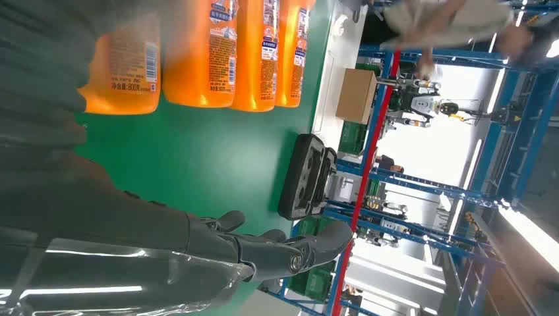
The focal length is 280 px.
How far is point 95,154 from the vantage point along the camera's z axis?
0.890ft

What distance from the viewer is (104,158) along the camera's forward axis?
281 mm

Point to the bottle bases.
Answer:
[124,59]

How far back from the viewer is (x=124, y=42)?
0.20m

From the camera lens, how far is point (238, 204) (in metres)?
0.57
